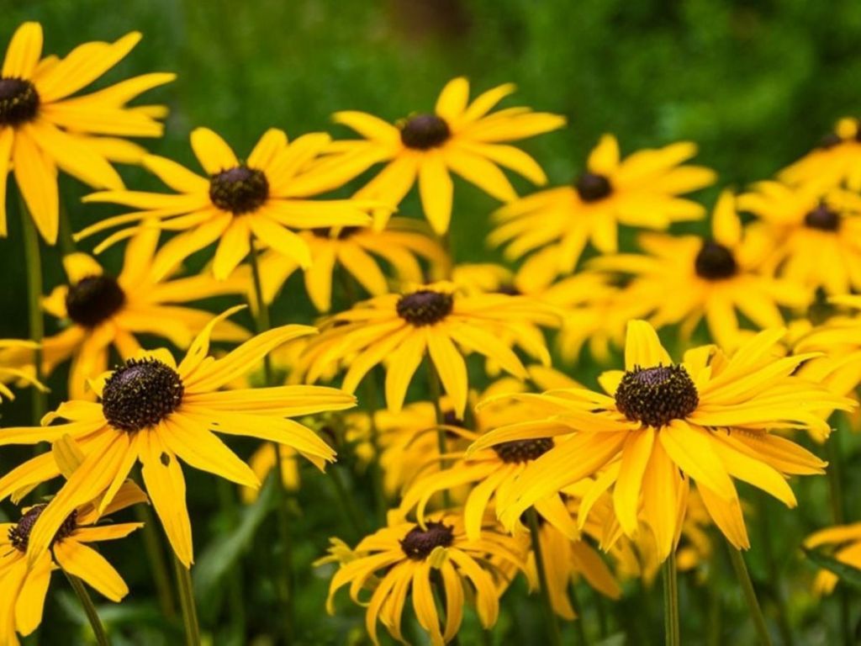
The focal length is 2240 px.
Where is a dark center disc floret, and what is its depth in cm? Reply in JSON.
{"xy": [656, 394], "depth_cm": 41.0}
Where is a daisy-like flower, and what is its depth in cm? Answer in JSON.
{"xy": [675, 434], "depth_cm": 40.4}
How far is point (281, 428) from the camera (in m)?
0.416
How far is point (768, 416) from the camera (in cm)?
39.5
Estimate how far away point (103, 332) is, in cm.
53.4
